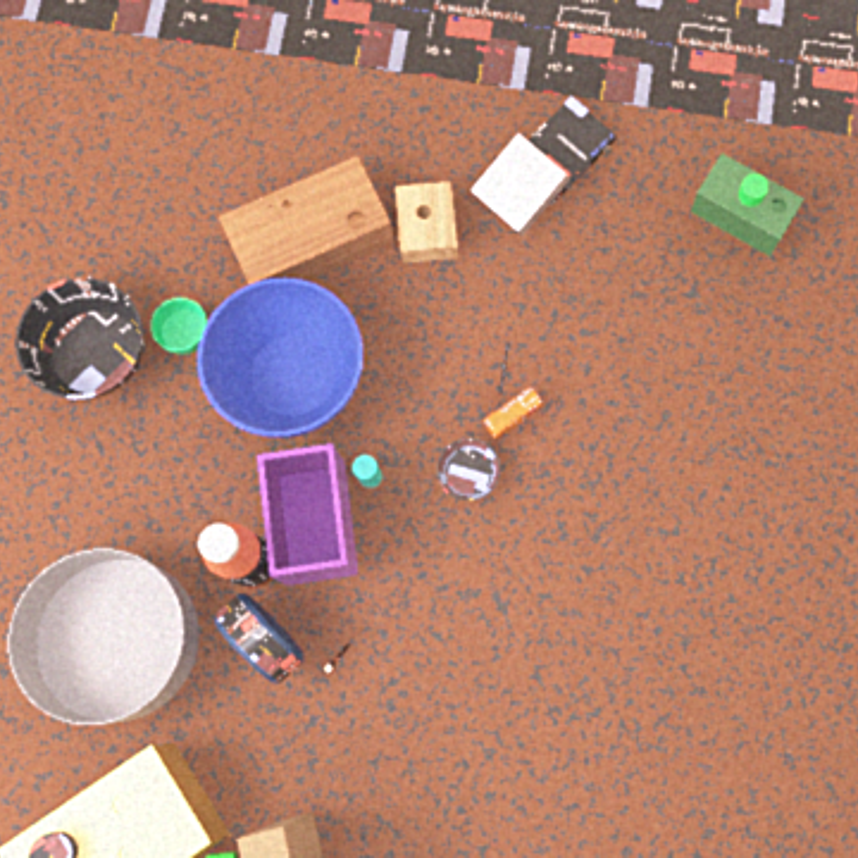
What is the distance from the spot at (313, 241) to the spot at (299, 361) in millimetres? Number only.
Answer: 117
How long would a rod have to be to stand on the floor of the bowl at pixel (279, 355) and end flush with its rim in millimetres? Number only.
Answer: 67
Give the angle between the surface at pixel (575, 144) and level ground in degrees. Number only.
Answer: 0
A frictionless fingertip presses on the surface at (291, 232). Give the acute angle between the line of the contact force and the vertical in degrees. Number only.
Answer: 0
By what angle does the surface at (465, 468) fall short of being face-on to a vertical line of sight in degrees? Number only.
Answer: 0
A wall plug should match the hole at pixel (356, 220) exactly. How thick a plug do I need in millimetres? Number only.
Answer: 19
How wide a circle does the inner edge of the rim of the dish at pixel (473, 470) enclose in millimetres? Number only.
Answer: 58
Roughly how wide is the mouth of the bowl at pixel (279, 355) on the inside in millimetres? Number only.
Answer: 144
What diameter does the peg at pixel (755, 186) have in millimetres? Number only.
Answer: 25
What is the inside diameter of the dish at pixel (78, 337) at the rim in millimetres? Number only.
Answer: 114
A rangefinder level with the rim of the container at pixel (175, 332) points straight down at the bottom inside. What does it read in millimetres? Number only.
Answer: 23
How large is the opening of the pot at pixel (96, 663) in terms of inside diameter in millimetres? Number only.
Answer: 150
